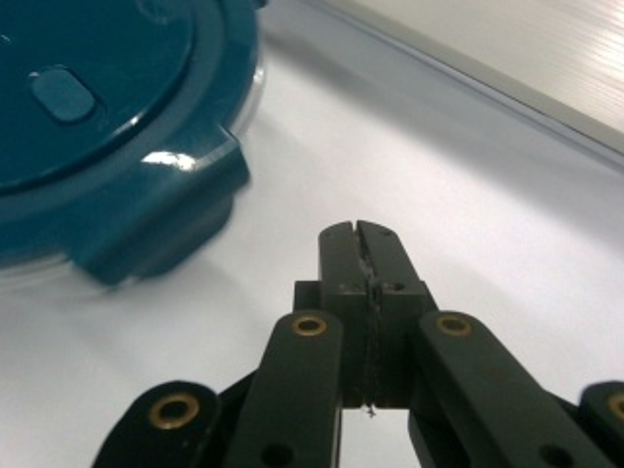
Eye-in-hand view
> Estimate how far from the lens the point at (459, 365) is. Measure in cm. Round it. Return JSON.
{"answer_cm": 6}
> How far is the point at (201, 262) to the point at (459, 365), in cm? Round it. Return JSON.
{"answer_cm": 13}
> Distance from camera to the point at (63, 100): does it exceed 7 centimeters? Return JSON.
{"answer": true}
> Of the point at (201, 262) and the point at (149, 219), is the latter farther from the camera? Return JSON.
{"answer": false}
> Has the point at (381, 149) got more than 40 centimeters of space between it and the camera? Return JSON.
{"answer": false}
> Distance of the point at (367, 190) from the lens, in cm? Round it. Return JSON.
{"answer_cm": 19}
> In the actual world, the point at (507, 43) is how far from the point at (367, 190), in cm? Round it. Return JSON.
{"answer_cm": 10}
